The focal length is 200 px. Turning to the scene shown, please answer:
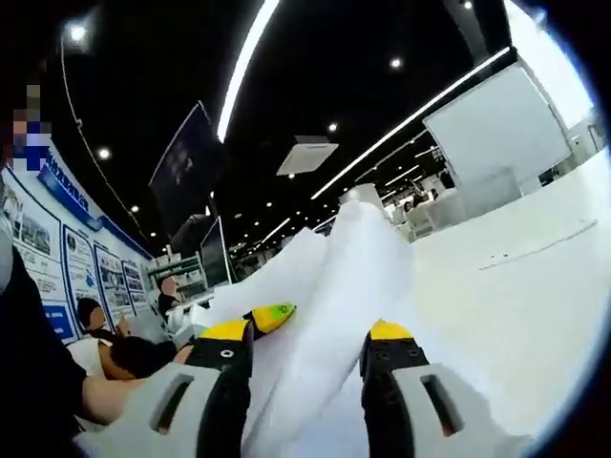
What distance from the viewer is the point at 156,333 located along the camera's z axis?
203.8cm

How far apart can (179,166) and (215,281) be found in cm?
51.1

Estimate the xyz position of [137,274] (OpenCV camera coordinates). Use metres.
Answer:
(-3.337, 0.841, 2.898)

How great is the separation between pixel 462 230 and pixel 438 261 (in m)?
0.322

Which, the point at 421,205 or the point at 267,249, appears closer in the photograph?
the point at 421,205

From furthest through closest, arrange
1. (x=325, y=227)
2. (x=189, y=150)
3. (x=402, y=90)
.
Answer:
(x=325, y=227), (x=402, y=90), (x=189, y=150)

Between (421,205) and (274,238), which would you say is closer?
(421,205)

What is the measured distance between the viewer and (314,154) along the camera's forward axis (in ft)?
10.857

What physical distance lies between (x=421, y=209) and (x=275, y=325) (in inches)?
133.46

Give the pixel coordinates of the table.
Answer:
[516, 267]

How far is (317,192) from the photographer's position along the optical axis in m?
5.431

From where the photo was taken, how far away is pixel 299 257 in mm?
266

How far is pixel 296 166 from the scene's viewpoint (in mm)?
3522

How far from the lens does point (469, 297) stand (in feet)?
0.683

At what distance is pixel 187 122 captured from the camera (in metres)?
0.625

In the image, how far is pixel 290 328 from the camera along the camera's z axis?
20.0cm

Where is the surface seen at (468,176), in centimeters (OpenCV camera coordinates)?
(89.9, -31.1, 81.2)

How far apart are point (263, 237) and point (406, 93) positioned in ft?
16.585

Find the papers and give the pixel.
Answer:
(334, 296)
